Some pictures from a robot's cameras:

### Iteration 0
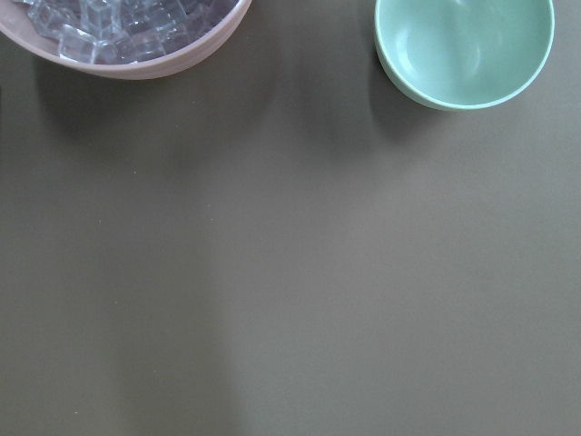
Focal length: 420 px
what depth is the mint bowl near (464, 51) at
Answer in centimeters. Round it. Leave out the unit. 36
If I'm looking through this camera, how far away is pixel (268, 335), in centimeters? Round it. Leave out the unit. 35

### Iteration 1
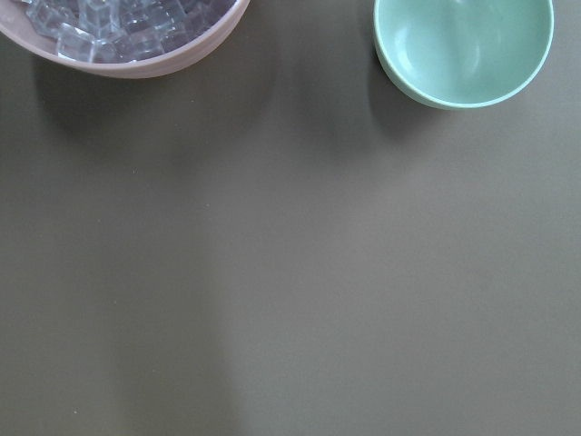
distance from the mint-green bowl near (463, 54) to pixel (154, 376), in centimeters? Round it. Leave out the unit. 37
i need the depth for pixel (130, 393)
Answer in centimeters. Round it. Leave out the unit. 35
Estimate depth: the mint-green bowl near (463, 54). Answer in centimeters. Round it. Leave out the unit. 36
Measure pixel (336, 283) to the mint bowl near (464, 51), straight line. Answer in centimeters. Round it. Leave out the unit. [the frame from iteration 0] 23

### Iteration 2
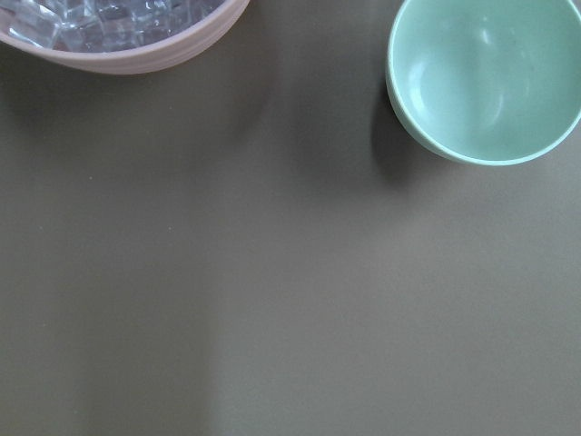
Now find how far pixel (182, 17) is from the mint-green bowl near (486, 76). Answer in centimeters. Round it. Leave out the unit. 22
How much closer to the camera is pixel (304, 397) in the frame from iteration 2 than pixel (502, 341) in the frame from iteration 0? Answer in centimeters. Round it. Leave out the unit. 6
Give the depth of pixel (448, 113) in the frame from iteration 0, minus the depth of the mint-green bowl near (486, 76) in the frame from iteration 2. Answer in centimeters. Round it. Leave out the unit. 5
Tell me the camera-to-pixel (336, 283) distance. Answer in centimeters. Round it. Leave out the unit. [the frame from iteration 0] 36
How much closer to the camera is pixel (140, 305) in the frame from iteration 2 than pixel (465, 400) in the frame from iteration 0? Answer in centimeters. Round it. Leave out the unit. 6
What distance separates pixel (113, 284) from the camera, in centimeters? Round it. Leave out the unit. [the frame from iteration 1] 35
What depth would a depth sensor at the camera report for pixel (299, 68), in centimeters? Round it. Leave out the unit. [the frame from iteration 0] 36
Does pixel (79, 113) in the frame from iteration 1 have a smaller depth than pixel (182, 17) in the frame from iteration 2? no
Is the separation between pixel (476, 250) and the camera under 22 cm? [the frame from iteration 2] no
